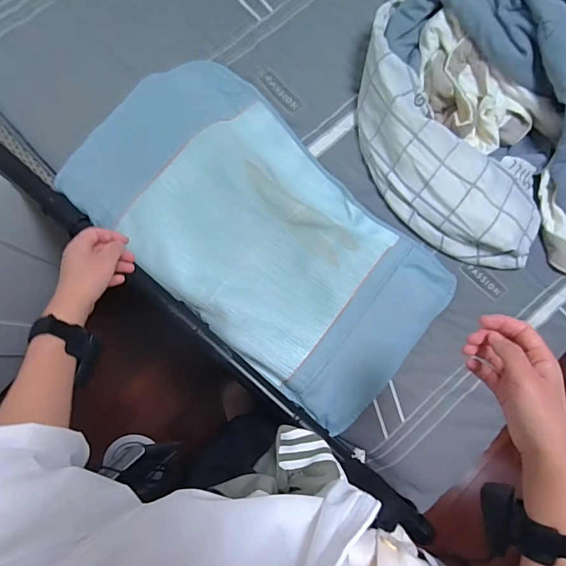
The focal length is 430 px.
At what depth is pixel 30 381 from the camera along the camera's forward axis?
407 mm

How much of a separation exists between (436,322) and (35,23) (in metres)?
0.996

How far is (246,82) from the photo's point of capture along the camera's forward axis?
940 millimetres

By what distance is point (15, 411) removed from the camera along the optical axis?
0.381 m

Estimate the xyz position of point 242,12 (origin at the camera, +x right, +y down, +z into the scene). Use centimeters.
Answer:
(-8.1, -53.5, 97.1)

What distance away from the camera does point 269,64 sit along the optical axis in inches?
37.97

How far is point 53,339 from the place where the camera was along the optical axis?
0.440m

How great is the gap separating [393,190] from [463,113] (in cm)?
18.8

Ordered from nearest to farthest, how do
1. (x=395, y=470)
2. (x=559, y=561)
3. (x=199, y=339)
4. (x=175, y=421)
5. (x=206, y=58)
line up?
(x=559, y=561) → (x=199, y=339) → (x=395, y=470) → (x=206, y=58) → (x=175, y=421)

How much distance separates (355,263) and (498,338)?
40.5 cm

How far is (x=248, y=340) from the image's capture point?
0.768 meters

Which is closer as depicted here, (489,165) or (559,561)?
(559,561)

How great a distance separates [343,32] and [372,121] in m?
0.247

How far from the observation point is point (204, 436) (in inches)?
58.78

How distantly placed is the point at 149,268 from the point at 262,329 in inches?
9.15

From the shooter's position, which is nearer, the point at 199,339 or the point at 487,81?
the point at 199,339

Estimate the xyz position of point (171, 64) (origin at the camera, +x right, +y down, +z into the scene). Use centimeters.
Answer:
(-22.9, -43.6, 96.7)

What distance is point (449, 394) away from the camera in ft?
2.760

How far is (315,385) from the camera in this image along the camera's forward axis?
0.753 metres

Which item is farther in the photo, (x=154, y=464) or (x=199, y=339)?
(x=154, y=464)

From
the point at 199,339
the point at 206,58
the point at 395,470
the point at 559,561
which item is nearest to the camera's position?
the point at 559,561

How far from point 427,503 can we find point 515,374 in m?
0.555

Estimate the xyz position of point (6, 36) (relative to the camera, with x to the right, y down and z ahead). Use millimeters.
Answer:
(-545, -471, 933)
